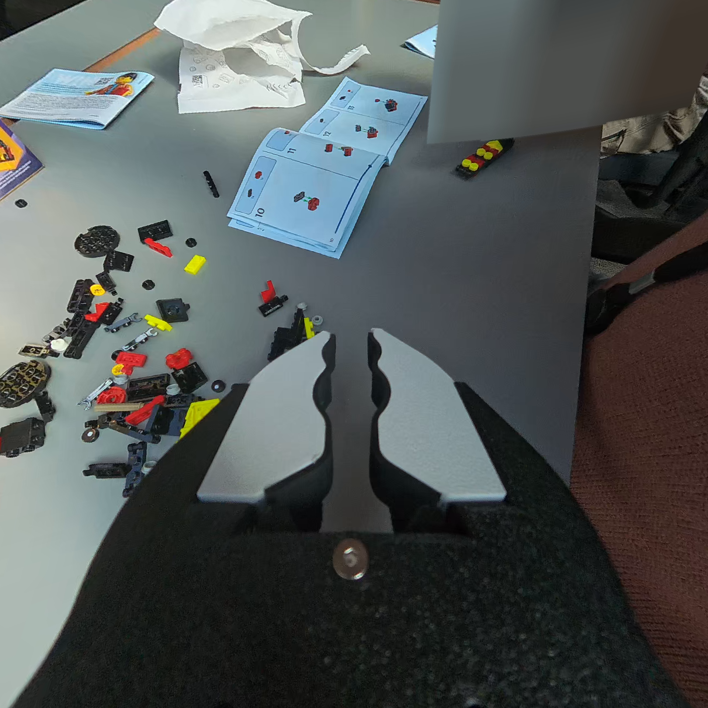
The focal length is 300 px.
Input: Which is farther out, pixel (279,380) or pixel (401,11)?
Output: Pixel (401,11) is further away.
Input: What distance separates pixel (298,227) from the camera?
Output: Maybe 24.2 cm.
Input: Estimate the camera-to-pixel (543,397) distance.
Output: 18.9 cm.
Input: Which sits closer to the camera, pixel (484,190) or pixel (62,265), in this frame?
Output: That's pixel (62,265).
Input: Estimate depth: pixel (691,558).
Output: It's roughly 13.1 cm from the lens.
